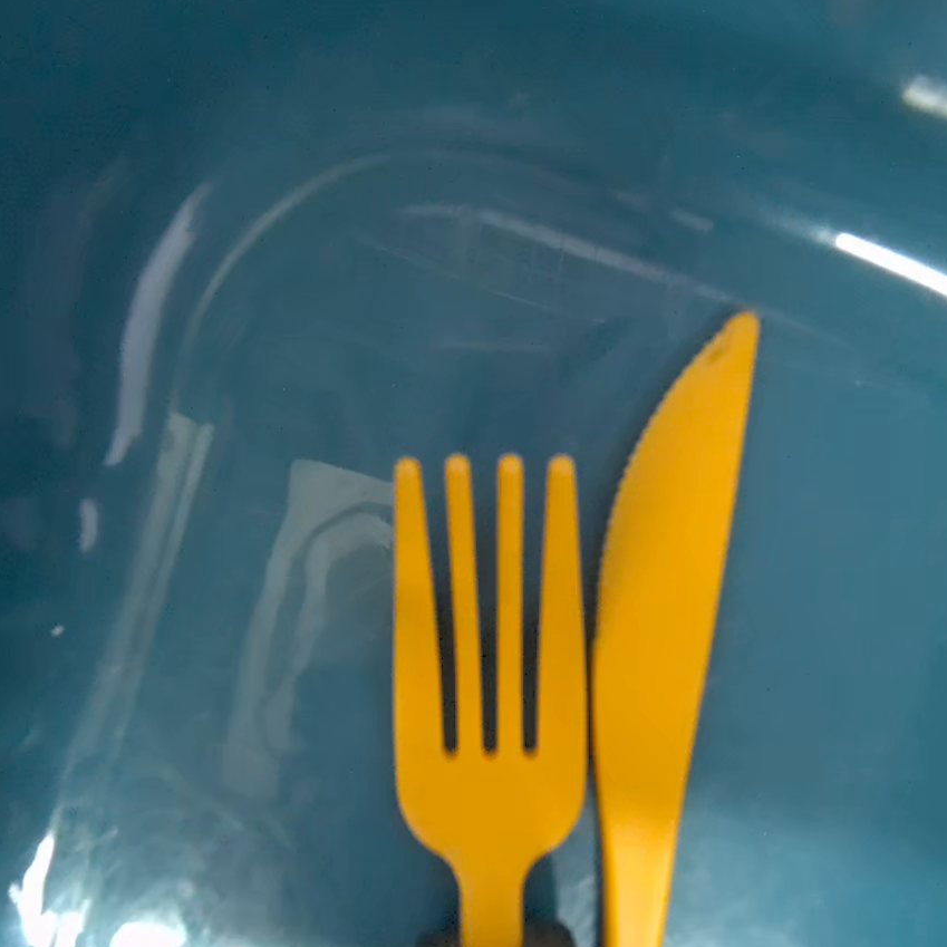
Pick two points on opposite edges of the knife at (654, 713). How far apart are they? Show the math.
Physical span ≈ 1.3 cm
Edge pixels: (592, 704), (698, 720)
Apparent span = √((698 - 592)² + (720 - 704)²) = 107 px
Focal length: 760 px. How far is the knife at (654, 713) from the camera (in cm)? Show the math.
Depth = focal length · physical span / apparent span = 760 · 1.3 / 107 = 9.2 cm
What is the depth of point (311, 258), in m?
0.081
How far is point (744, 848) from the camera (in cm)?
9.2
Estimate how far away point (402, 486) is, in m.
0.084
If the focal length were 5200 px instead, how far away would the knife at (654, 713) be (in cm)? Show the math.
Depth = focal length · physical span / apparent span = 5200 · 1.3 / 107 = 63.2 cm
